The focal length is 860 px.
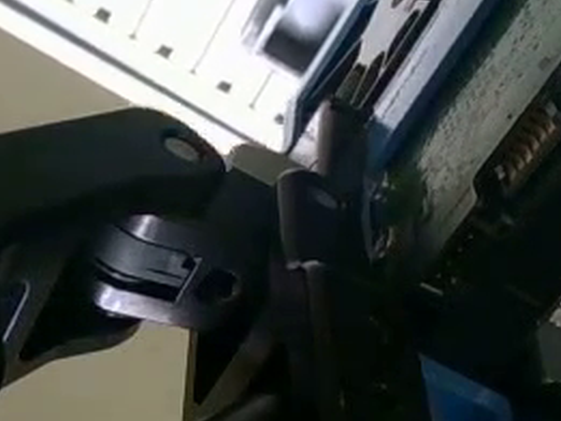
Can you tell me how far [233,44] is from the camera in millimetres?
512

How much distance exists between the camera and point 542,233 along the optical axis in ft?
0.357

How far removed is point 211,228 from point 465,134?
0.126 feet

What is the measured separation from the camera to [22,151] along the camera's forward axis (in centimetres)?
9.9

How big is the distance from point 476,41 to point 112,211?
6.2 cm

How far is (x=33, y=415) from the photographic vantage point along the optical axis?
5.688ft

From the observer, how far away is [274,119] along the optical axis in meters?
0.533

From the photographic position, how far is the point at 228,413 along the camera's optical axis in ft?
0.289

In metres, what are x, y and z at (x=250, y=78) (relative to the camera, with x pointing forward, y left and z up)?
(0.521, 0.017, 0.080)

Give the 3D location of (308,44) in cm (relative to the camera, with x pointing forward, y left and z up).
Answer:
(49.1, -1.7, 9.5)

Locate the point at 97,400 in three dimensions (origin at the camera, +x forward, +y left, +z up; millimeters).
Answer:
(1670, 346, -365)

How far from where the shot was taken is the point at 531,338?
0.116 m

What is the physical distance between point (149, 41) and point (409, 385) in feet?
1.493

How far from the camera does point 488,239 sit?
11.0 centimetres

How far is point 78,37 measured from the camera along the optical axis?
52.7 cm

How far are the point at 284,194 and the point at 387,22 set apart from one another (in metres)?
0.070

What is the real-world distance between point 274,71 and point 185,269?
41.4 centimetres
